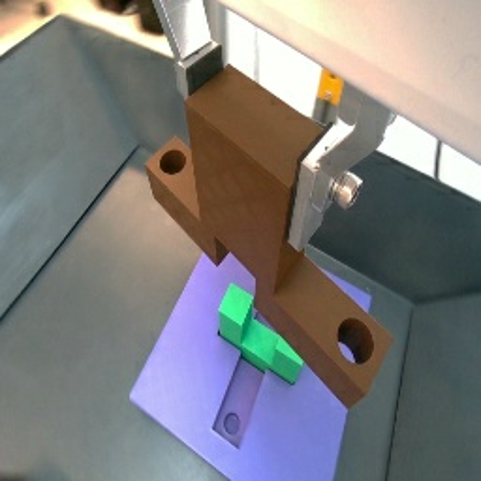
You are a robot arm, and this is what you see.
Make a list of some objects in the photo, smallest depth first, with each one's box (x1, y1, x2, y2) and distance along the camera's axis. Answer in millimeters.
green plastic block: [271, 336, 304, 383]; 317 mm
purple square board: [130, 256, 346, 481]; 325 mm
green plastic block: [218, 284, 254, 349]; 329 mm
green plastic block: [240, 319, 278, 372]; 354 mm

